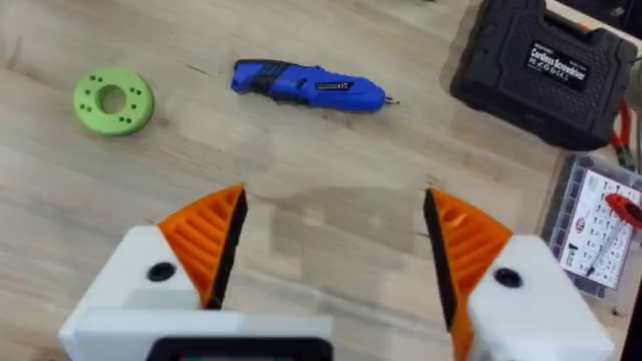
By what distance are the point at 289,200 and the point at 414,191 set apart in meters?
0.18

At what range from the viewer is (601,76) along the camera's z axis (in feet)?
1.68

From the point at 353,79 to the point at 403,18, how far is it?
14.5 centimetres

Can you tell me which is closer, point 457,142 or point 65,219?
point 65,219

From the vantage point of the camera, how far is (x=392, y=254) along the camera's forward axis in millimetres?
520

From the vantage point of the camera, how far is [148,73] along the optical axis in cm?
49.0

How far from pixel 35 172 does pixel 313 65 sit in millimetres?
386

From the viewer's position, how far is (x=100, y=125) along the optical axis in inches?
18.07

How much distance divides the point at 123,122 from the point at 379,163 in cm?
34.1

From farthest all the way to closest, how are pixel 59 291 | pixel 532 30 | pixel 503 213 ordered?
pixel 503 213 > pixel 532 30 > pixel 59 291

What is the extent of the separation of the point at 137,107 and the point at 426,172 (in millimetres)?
400

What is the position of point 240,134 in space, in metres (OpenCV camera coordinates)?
(-0.116, -0.056, 0.501)

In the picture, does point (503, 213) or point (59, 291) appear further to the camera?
point (503, 213)

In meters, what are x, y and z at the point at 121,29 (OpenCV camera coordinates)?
(-0.271, -0.196, 0.489)

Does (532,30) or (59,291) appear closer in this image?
(59,291)

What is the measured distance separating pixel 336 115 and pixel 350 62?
81 millimetres

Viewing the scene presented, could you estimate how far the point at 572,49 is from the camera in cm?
50.7

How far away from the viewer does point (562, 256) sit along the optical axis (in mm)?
518

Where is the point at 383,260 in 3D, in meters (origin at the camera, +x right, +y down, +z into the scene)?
(0.082, 0.119, 0.518)

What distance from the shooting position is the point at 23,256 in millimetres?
458

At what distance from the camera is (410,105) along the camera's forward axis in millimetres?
537

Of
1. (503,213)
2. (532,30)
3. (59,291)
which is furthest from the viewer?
(503,213)

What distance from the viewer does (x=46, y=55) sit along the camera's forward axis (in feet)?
1.55
